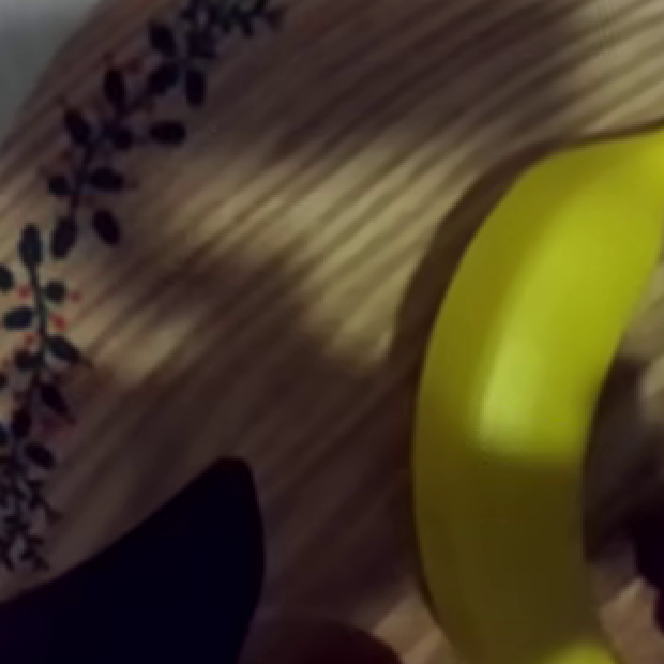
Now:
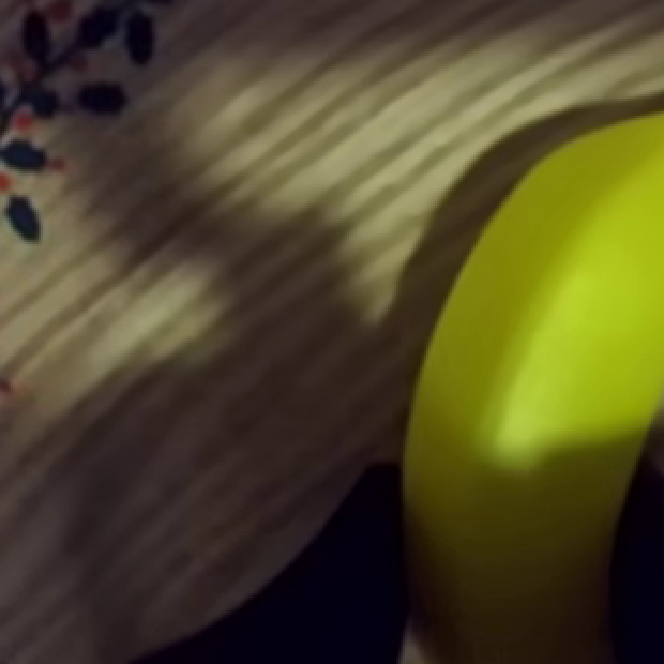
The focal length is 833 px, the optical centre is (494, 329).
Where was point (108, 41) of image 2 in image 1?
[171, 89]
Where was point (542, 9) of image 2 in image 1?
[494, 49]
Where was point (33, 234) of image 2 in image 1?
[114, 239]
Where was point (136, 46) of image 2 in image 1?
[192, 93]
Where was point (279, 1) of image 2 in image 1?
[299, 54]
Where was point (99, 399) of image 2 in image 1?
[166, 372]
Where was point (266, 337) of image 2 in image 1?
[300, 313]
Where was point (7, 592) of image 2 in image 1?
[82, 549]
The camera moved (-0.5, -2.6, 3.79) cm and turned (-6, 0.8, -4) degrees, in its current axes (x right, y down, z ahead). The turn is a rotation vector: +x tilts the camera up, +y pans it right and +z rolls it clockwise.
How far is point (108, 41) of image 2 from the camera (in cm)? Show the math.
In image 1: (171, 89)
Lens distortion: too large to triangulate
Depth by eye ≈ 11.4 cm
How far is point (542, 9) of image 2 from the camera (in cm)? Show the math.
In image 1: (494, 49)
Lens distortion: too large to triangulate
Depth by eye ≈ 12.4 cm
